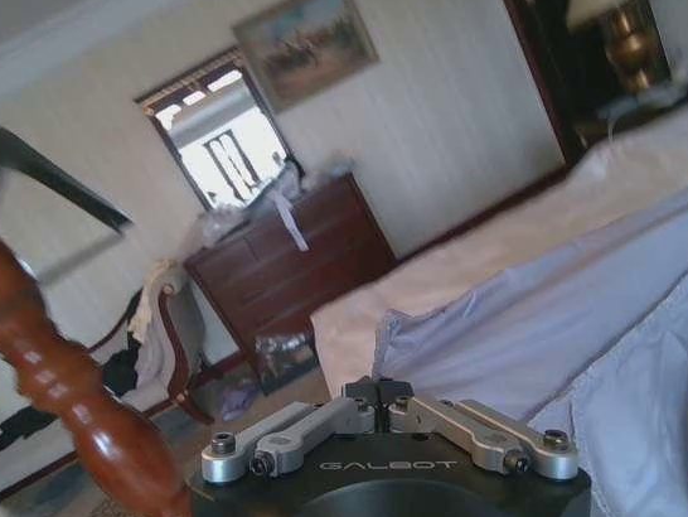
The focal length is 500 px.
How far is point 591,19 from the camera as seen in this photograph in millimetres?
2312

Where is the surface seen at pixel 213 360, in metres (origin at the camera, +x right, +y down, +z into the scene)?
(-0.963, 0.752, 3.653)

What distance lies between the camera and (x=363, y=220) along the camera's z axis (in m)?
3.16

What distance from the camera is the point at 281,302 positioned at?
124.31 inches

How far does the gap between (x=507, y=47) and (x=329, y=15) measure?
1.30 m

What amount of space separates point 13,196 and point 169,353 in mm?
1550

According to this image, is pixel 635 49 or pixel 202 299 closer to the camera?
pixel 635 49

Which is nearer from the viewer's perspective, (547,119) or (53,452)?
(53,452)

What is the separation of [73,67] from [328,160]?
5.635 feet

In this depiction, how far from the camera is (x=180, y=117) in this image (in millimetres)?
3289

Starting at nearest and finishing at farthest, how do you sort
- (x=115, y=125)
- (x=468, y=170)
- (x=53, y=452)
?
(x=53, y=452)
(x=115, y=125)
(x=468, y=170)

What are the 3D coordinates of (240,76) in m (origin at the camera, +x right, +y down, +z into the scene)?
(-0.683, -1.197, 3.309)

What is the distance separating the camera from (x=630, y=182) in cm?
149.8

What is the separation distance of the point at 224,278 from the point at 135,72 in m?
1.47

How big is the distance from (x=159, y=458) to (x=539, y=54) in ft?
12.36

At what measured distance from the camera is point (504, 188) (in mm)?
3794

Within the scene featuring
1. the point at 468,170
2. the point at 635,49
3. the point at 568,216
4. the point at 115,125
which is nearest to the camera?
the point at 568,216

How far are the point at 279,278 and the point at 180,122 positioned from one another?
122.2 centimetres

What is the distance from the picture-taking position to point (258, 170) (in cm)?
342.9

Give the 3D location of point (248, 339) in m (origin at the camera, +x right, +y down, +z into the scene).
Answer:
(-0.608, 0.522, 3.173)

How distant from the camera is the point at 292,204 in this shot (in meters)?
3.06

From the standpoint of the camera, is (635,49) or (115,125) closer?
(635,49)

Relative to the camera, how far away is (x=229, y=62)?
328.6cm
